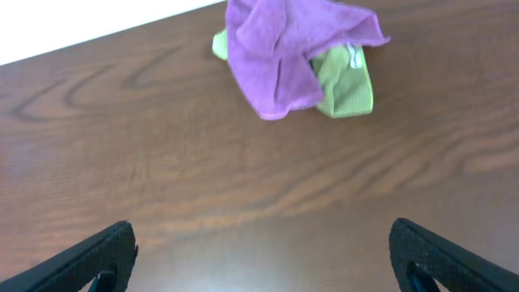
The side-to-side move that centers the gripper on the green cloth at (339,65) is 10.1 cm right.
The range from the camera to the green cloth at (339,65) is 32.8 cm.
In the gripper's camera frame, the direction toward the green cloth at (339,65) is up.
